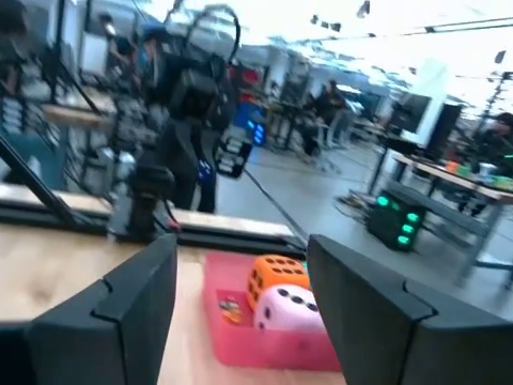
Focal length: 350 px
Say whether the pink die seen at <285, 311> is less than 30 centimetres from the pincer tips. No.
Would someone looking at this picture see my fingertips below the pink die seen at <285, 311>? No.
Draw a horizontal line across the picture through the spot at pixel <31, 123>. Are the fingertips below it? Yes.
